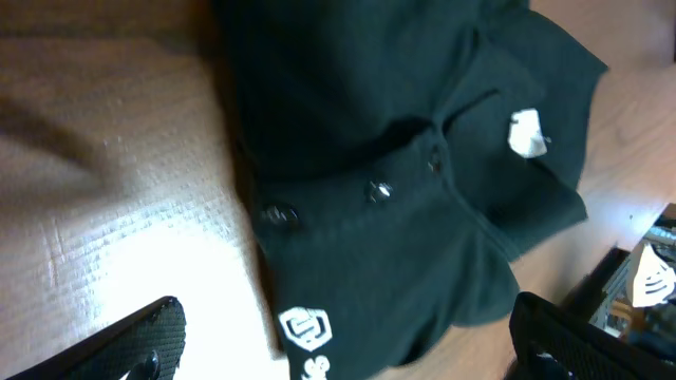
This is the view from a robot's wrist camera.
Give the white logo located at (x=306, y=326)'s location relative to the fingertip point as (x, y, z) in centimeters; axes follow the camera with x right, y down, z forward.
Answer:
(-1.4, 2.6, 5.4)
